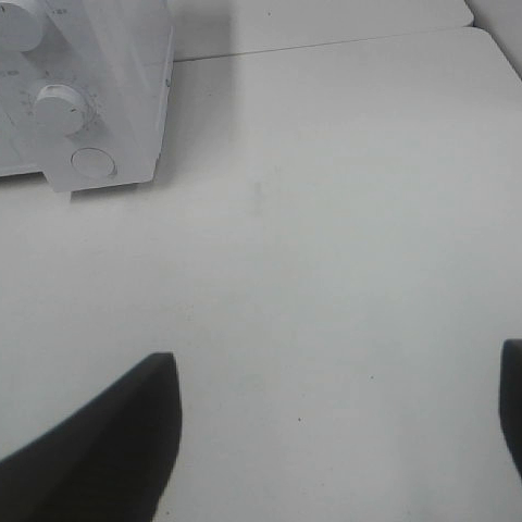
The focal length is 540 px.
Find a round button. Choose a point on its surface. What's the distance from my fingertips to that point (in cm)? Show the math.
Where the fingertips would meet: at (355, 424), depth ~ 11.6 cm
Round button: at (91, 163), depth ~ 48.7 cm
Forward = object depth - fingertip depth = 48.7 - 11.6 = 37.1 cm
Right of the fingertips ~ -21.9 cm
Down from the fingertips ~ -10.8 cm
Total distance = sqrt(forward**2 + right**2 + down**2) = sqrt(37.1**2 + (-21.9)**2 + (-10.8)**2) = 44.4 cm
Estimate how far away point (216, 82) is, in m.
0.643
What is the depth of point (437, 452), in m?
0.341
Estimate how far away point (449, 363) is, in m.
0.381
